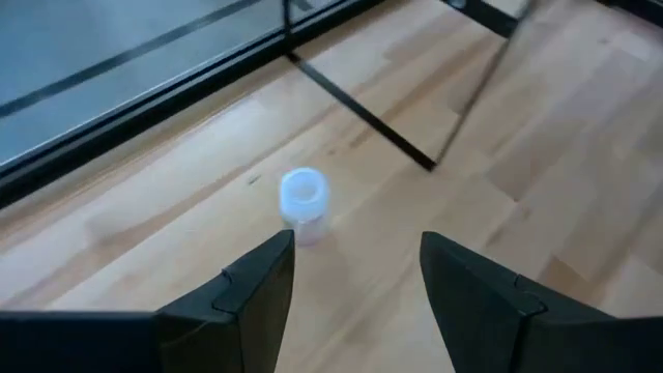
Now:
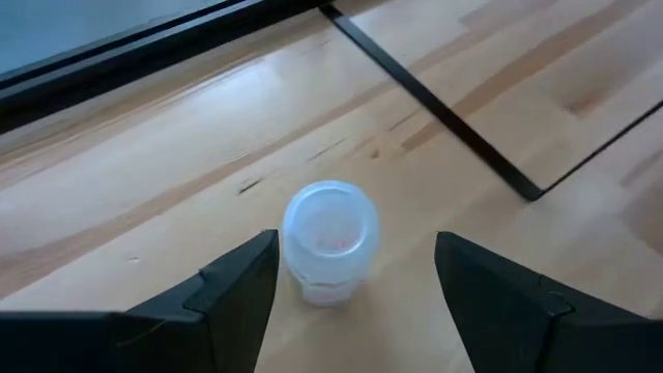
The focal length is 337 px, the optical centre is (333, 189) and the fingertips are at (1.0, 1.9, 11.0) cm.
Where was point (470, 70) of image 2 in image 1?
[391, 90]
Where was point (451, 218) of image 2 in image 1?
[381, 186]
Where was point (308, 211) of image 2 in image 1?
[290, 185]
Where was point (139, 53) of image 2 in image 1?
[180, 95]
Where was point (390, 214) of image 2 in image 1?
[344, 188]
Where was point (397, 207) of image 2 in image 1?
[348, 183]
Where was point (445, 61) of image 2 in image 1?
[375, 85]
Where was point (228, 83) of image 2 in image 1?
[231, 114]
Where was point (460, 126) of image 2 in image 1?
[385, 129]
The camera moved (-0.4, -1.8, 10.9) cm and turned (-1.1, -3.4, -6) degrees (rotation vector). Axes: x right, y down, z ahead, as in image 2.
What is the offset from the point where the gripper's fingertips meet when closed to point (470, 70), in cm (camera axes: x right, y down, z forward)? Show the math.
Match in image 1: (391, 90)
Lens distortion: small
Without the rotation = (391, 90) rotated by (1.1, 3.4, 6) degrees = (423, 89)
Shift in x = 423 - 470 = -47 px
Pixels from centre = 423 - 333 = 90 px
Depth = (focal length * move right - pixels from centre * move ahead) / shift = (337 * (-0.4) - 90 * 10.9) / (-47) = (-134.8 - 981) / (-47) = -1115.8 / (-47) = 23.7 cm
Right of the camera ~ 9.8 cm
Down from the camera ~ -8.5 cm
Offset = (right, down, depth) - fingertips = (9.8, -8.5, 23.7) - (1.0, 1.9, 11.0) = (8.8, -10.4, 12.7) cm
Is that point where the fingertips would close? no
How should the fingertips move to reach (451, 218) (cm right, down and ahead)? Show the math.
Match in image 1: (381, 186)
Lens distortion: small
Without the rotation = (381, 186) rotated by (1.1, 3.4, 6) degrees = (402, 186)
Shift in x = 402 - 451 = -49 px
Pixels from centre = 402 - 333 = 69 px
Depth = (focal length * move right - pixels from centre * move ahead) / shift = (337 * (-0.4) - 69 * 10.9) / (-49) = (-134.8 - 752.1) / (-49) = -886.9 / (-49) = 18.1 cm
Right of the camera = (x - centre x) * depth / focal length = (451 - 333) * 18.1 / 337 = 6.3 cm
Down from the camera = (y - centre y) * depth / focal length = (218 - 189) * 18.1 / 337 = 1.6 cm
Offset = (right, down, depth) - fingertips = (6.3, 1.6, 18.1) - (1.0, 1.9, 11.0) = (5.3, -0.3, 7.1) cm
Is that point where the fingertips would close? no
